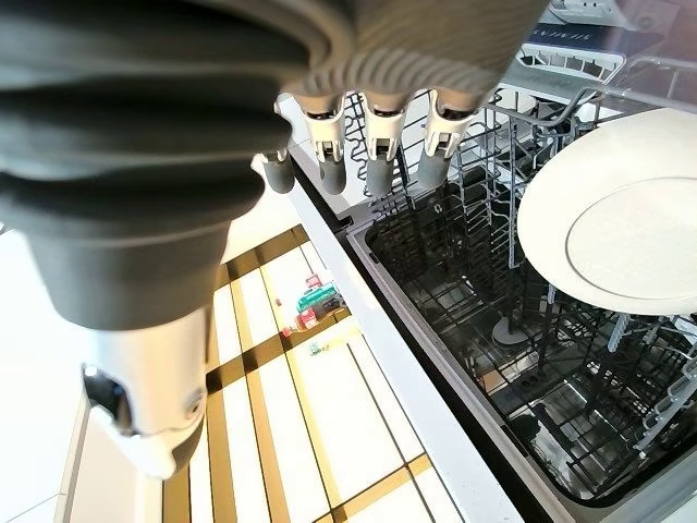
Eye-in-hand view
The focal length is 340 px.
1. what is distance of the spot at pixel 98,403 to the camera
0.067 m
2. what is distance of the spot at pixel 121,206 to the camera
0.051 m
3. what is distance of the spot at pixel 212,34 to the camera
0.048 m
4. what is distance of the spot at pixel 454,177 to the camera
0.582 m
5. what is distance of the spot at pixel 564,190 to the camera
0.206 m
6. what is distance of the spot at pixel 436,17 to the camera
0.065 m
